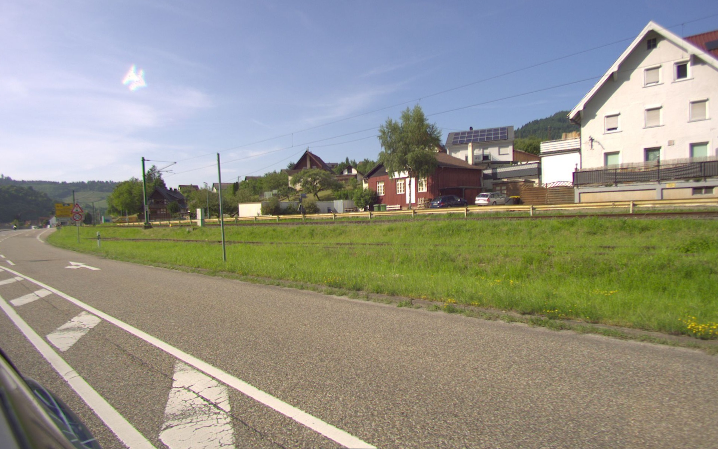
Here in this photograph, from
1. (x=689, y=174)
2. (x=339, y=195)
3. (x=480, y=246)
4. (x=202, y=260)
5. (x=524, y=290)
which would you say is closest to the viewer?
(x=524, y=290)

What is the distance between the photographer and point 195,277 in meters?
11.5

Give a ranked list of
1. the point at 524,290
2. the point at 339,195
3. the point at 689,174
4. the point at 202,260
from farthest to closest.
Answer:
the point at 339,195 > the point at 689,174 > the point at 202,260 > the point at 524,290

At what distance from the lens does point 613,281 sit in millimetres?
6929

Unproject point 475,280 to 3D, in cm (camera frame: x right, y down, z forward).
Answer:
(255, 115, 779)

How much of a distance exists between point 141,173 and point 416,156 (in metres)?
29.9

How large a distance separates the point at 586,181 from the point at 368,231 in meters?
16.2

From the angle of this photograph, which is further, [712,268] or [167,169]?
[167,169]

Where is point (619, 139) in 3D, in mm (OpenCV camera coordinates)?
(19075, -5841, 26714)

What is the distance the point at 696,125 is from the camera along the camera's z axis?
945 inches

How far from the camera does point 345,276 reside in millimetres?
8841

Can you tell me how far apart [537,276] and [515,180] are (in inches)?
1656

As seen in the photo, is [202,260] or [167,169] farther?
[167,169]

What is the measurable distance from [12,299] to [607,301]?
1194cm

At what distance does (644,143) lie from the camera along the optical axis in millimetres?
25782

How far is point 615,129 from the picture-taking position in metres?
26.9

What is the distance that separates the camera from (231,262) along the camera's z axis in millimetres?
12745

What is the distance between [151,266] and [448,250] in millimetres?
11390

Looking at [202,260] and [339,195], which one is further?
[339,195]

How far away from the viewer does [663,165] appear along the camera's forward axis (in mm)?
22724

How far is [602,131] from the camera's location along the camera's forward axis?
90.0 feet

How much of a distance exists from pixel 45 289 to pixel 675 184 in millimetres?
30556

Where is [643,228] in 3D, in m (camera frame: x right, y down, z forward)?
(9.06, 0.17, 11.64)
